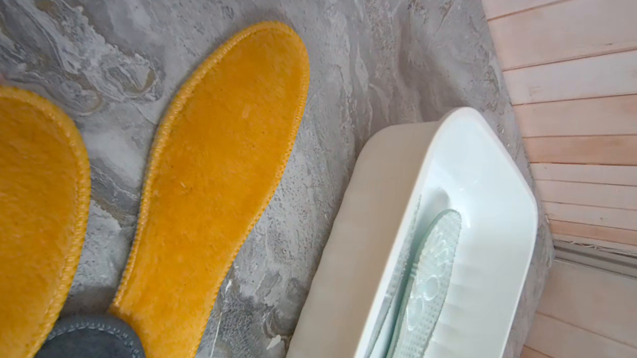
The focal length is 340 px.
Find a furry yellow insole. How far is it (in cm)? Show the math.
Location: (229, 125)
Endpoints: (136, 330), (280, 24)
Size in pixels = √((280 - 136)² + (330 - 24)²) = 338 px
True size ≈ 17.5 cm
Depth = focal length · true size / size in pixels = 340 · 17.5 / 338 = 17.6 cm
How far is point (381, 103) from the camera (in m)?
0.274
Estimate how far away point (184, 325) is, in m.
0.184
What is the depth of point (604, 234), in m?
0.624
